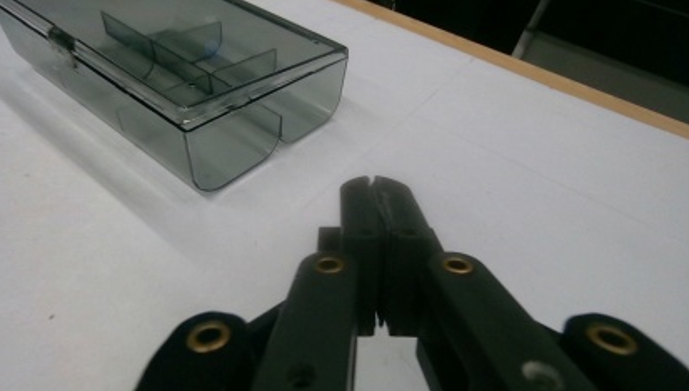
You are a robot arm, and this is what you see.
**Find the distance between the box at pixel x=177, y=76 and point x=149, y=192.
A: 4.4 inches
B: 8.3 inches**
A

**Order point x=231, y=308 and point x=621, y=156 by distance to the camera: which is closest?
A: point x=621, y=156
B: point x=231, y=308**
B

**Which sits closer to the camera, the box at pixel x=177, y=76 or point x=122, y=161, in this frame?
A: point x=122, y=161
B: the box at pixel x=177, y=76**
A

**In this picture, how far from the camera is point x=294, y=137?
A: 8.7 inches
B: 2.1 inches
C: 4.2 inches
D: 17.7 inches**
A

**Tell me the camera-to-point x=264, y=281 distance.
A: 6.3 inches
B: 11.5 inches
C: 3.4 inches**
A

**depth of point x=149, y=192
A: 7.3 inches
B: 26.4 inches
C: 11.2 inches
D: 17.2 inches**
A

